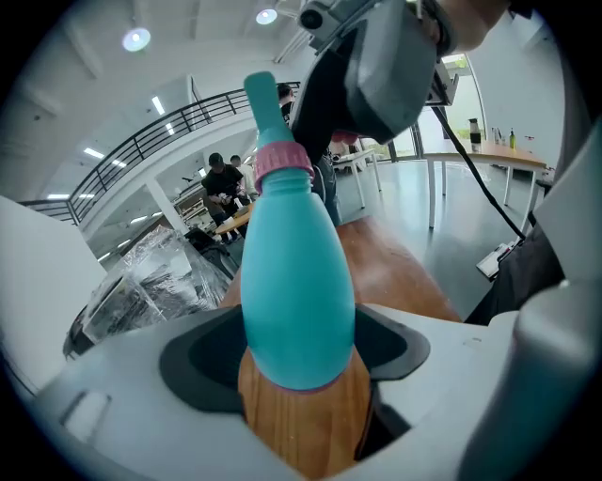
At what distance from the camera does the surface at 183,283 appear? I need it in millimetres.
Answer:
434 mm
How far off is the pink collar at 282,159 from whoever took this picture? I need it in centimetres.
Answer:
6.8 cm
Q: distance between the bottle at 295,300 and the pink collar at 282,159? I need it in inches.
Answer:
2.7 in
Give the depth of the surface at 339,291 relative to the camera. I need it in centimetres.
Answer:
6.6 cm
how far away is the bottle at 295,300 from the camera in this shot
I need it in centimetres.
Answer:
6.1 cm
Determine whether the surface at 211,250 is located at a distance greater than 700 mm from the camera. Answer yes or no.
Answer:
yes
